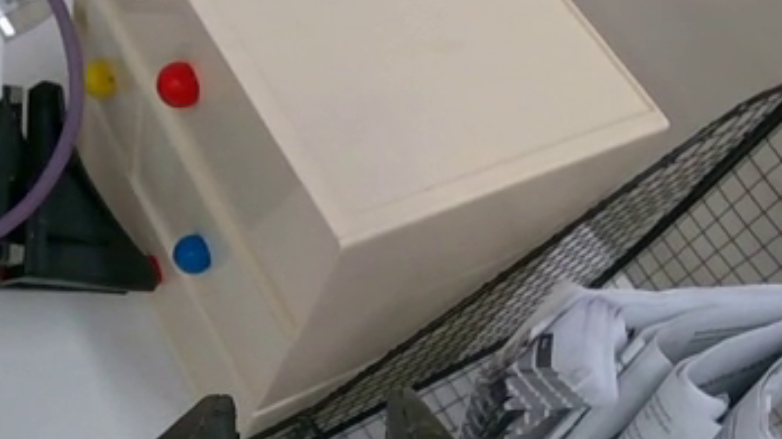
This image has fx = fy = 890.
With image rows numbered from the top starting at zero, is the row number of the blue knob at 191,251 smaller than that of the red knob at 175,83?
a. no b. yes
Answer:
a.
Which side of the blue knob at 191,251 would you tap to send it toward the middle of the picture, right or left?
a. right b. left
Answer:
b.
